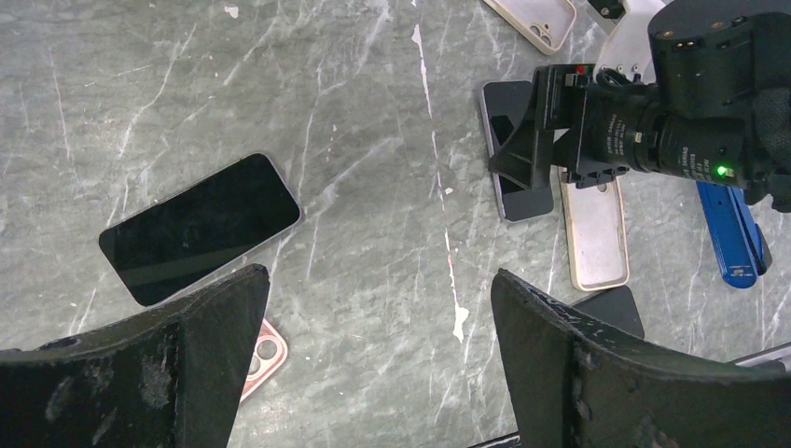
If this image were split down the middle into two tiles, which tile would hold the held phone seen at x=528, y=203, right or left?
Right.
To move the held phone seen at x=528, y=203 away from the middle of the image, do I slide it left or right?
Right.
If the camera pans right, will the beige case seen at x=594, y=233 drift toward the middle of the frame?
Yes.
